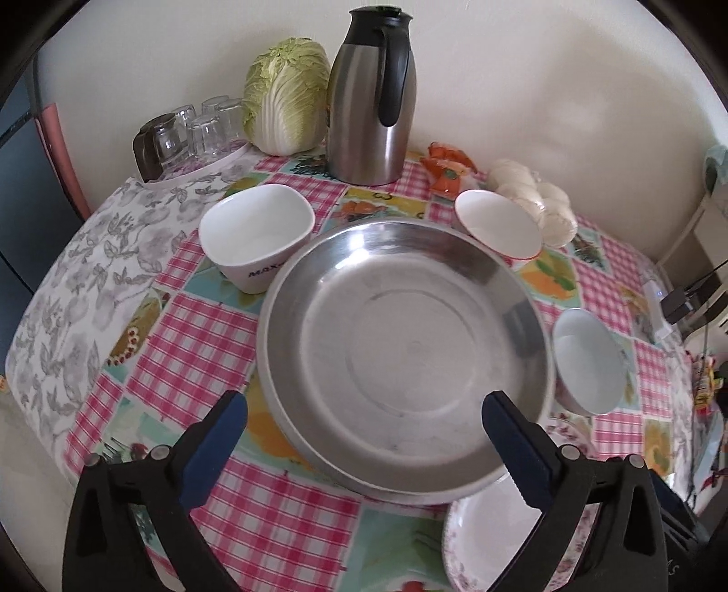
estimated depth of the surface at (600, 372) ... 21.1 cm
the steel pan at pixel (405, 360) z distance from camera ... 21.5 cm
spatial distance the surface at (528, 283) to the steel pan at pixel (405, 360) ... 21.5 cm
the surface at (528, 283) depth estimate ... 31.0 cm
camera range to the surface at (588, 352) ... 22.6 cm
